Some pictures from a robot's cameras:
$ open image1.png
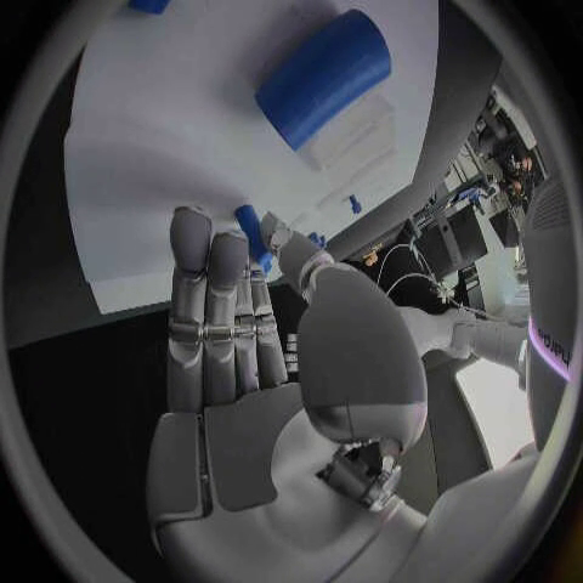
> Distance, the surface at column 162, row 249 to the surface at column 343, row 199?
~21.5 centimetres.
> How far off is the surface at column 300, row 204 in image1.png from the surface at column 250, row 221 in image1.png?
~7.8 centimetres.
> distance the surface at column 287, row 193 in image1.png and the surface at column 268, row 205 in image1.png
~2.1 centimetres.
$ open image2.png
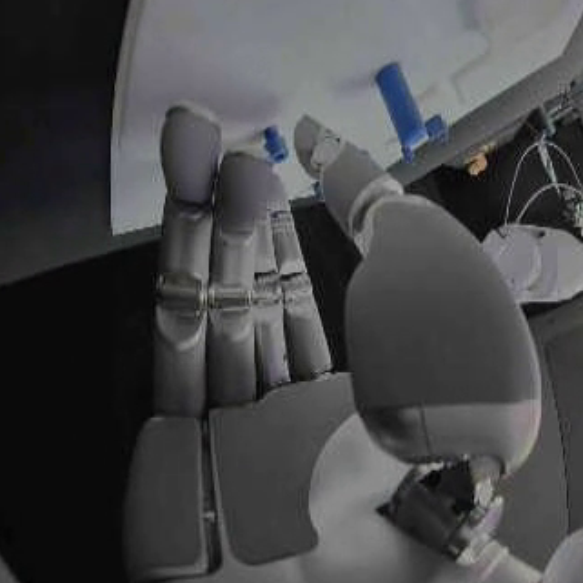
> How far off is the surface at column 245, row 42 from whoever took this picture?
~6.9 centimetres.
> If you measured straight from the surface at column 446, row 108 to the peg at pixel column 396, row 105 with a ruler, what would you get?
~17.0 centimetres.
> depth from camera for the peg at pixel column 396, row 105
~10.2 centimetres.
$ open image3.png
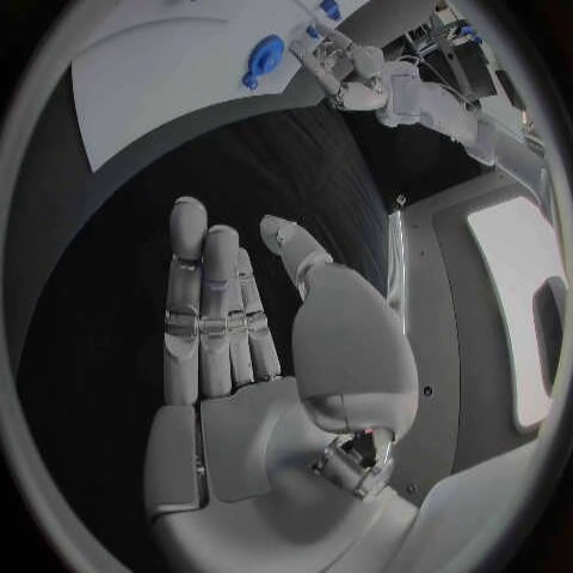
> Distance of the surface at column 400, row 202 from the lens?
~240.0 centimetres.
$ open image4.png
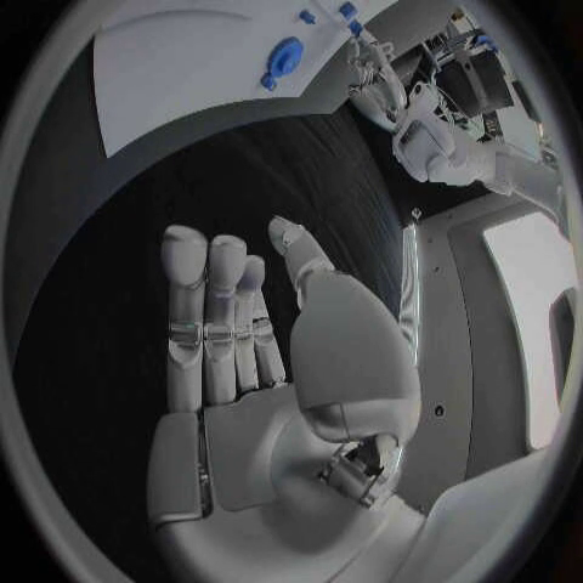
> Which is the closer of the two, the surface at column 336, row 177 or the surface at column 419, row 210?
The surface at column 336, row 177.
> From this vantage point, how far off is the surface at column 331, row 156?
~116.4 centimetres.
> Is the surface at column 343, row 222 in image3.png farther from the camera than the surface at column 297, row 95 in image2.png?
Yes.
